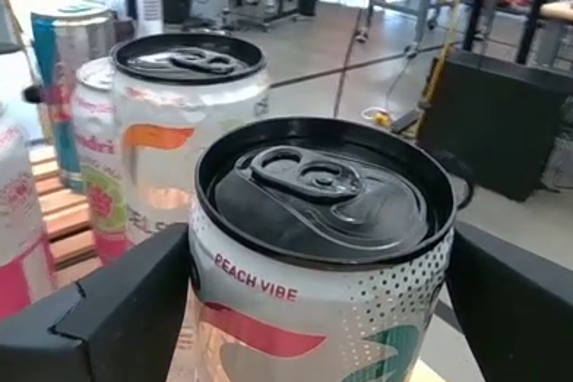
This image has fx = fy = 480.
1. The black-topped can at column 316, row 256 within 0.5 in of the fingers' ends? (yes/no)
No
